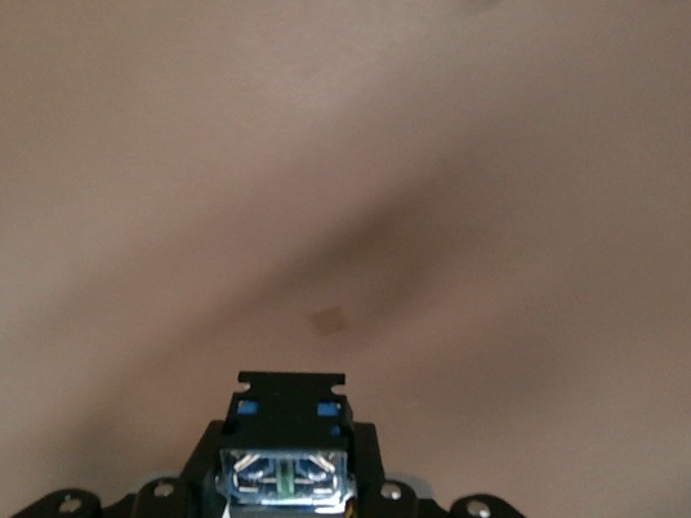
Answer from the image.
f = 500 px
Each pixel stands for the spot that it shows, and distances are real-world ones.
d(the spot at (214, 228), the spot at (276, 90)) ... 12.5 centimetres
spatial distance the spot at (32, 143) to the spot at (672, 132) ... 50.8 centimetres
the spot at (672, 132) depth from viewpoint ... 38.7 centimetres
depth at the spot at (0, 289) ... 44.4 centimetres
